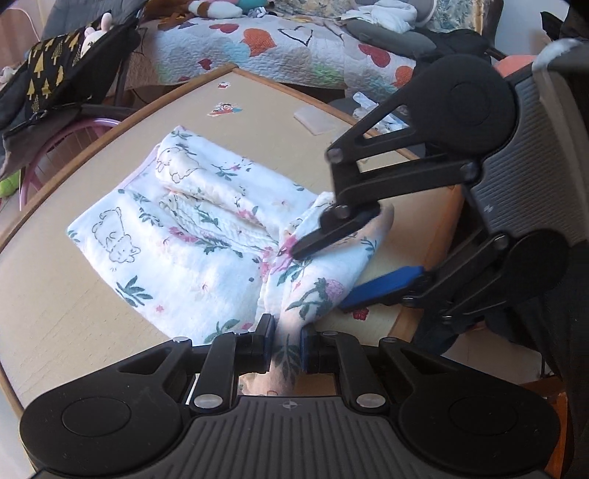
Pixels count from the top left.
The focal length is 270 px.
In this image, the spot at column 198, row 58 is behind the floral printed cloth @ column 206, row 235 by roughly 48.7 cm.
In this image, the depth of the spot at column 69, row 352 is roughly 15.9 cm.
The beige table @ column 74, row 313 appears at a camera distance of 17.4 cm.
